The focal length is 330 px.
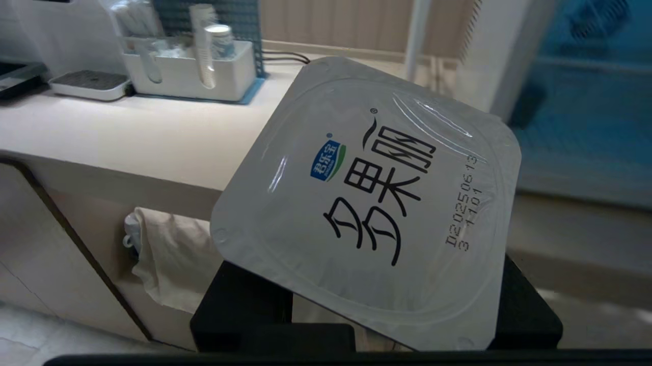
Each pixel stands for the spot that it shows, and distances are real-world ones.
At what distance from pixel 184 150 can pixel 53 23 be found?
0.52m

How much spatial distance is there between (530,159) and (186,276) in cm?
91.4

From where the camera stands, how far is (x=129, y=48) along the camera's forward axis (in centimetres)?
77.8

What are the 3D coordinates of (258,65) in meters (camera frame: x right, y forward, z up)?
(-0.184, 0.884, 0.316)

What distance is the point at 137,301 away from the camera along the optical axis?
1.02m

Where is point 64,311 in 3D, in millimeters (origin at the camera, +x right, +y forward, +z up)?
(-984, 1227, -482)

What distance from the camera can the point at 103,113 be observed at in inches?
30.03

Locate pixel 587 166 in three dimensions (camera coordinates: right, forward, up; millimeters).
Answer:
(439, 552, 28)

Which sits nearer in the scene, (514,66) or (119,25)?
(514,66)

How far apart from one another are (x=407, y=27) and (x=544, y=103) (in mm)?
486

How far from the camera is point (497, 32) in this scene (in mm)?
483

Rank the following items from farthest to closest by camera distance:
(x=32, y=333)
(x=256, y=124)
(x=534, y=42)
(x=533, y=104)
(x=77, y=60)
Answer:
(x=32, y=333) > (x=77, y=60) > (x=256, y=124) > (x=533, y=104) > (x=534, y=42)

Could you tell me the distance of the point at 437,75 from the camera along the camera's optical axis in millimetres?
902

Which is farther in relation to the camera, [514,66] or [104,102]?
[104,102]

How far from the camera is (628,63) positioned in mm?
588

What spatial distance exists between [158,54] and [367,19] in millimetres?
598

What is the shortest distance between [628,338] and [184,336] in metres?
1.20

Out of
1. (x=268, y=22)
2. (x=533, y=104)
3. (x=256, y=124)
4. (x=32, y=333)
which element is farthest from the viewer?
(x=32, y=333)

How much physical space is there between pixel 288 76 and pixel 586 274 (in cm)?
80.8

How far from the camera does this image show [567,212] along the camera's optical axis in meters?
0.54

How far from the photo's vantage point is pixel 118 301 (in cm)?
101.3

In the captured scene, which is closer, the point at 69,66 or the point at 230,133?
the point at 230,133

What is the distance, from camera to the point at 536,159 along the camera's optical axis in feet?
1.85
